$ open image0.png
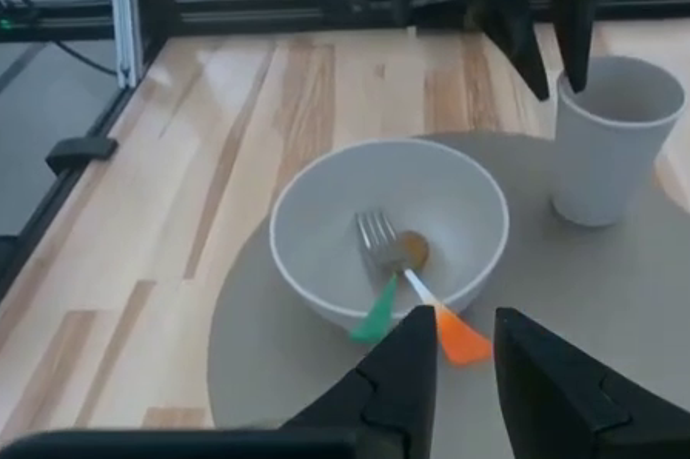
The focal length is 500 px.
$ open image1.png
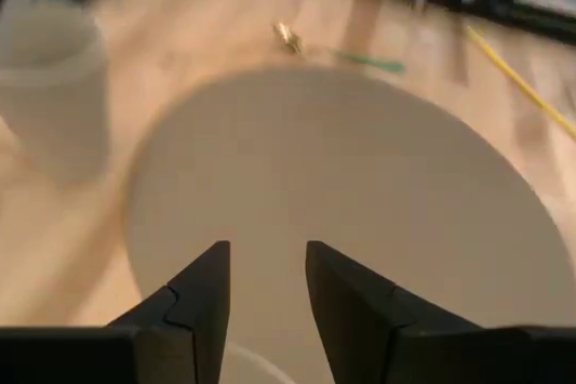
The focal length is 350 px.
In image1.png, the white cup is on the left.
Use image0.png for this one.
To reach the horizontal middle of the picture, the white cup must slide left.
